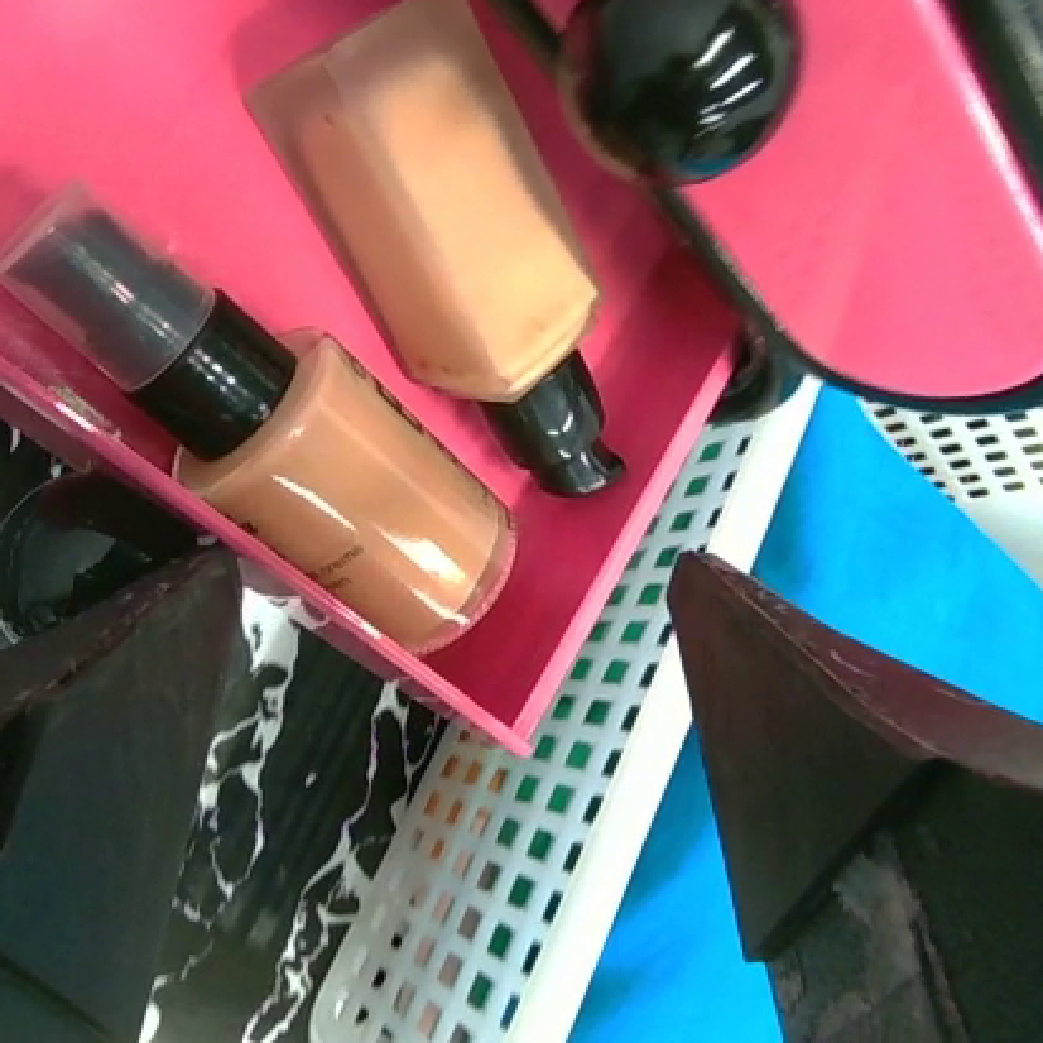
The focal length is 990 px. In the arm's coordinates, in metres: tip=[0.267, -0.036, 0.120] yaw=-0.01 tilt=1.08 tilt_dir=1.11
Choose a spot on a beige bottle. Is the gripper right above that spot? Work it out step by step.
Beige bottle: pixel (299, 450)
Spot straight below the gripper: (379, 565)
Gap right in the image: about -0.016 m
Gap up in the image: about 0.019 m
Image right, in the arm's axes = (cos(yaw), sin(yaw)) = (cos(-0.01), sin(-0.01)) = (1.000, -0.010)
Image up, in the arm's axes = (-sin(yaw), cos(yaw)) = (0.010, 1.000)
Move = gap right * image right + gap up * image up = -0.016 * (1.000, -0.010) + 0.019 * (0.010, 1.000) = (-0.016, 0.019) m
Target = tip + move = (0.267, -0.036) + (-0.016, 0.019) = (0.251, -0.017) m
Distance to move = sqrt((-0.016)^2 + 0.019^2) = 0.025 m
Lined up (within 0.02 m)? 0.025 >= 0.02, so no
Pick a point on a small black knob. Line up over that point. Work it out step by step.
Small black knob: pixel (675, 64)
Spot straight below the gripper: (379, 565)
Gap right in the image: about -0.004 m
Gap up in the image: about 0.063 m
Image right, in the arm's axes = (cos(yaw), sin(yaw)) = (cos(-0.01), sin(-0.01)) = (1.000, -0.010)
Image up, in the arm's axes = (-sin(yaw), cos(yaw)) = (0.010, 1.000)
Move = gap right * image right + gap up * image up = -0.004 * (1.000, -0.010) + 0.063 * (0.010, 1.000) = (-0.003, 0.063) m
Target = tip + move = (0.267, -0.036) + (-0.003, 0.063) = (0.264, 0.027) m
Distance to move = sqrt((-0.003)^2 + 0.063^2) = 0.063 m
Already lined up (within 0.02 m)? 0.063 >= 0.02, so no
